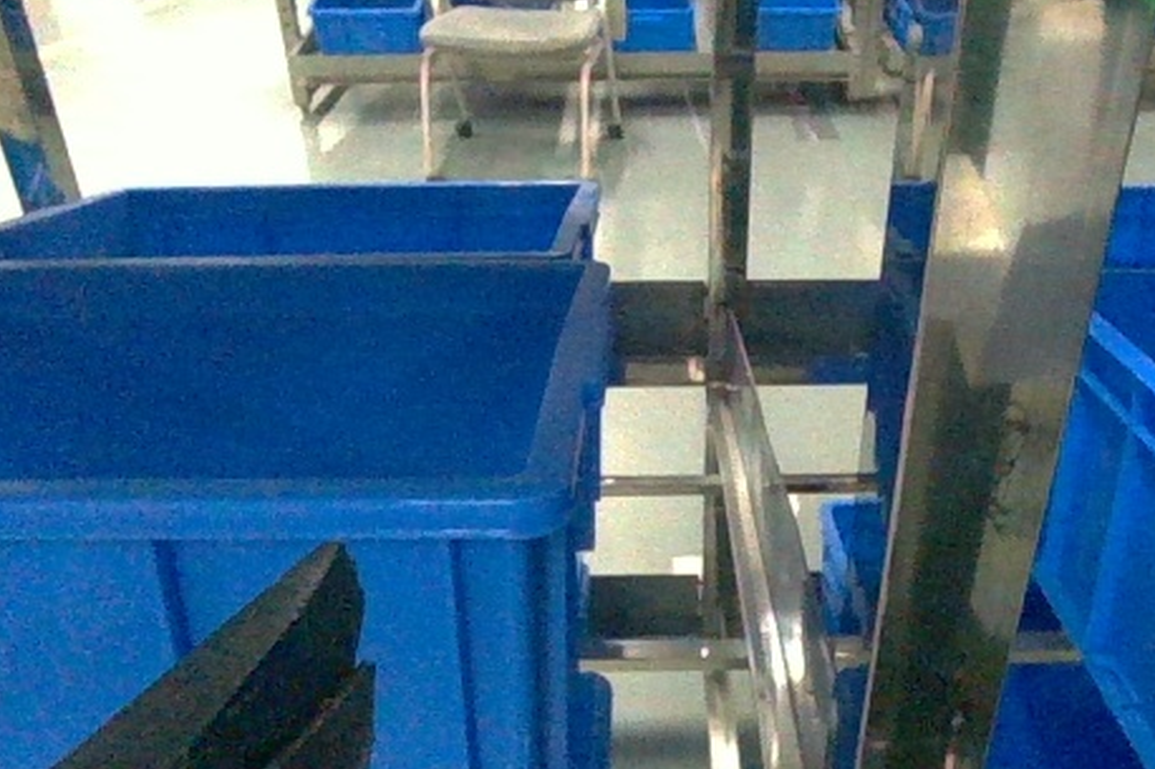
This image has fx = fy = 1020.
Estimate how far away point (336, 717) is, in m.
0.09
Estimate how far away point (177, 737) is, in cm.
7.2
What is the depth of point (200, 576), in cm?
34.7
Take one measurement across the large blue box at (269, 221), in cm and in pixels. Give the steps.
True span: about 47.4 cm
Opposite edges: (6, 222), (593, 220)
Span in pixels = sqrt((593 - 6)^2 + (222 - 220)^2) = 587 px
